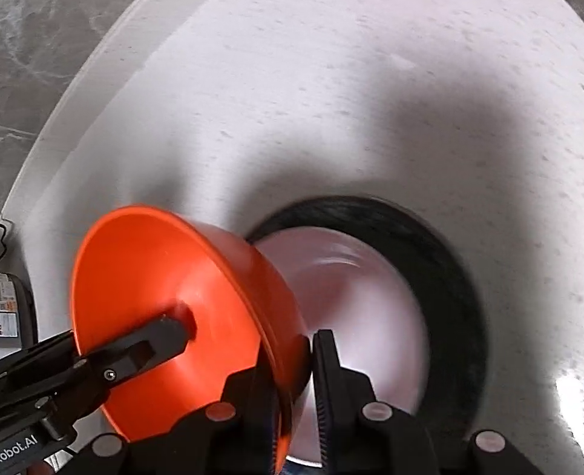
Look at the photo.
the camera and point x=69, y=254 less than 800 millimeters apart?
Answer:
yes
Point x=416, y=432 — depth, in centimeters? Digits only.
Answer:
6.7
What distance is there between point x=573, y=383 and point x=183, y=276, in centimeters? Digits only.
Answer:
18.8
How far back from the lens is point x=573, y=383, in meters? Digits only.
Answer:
0.125
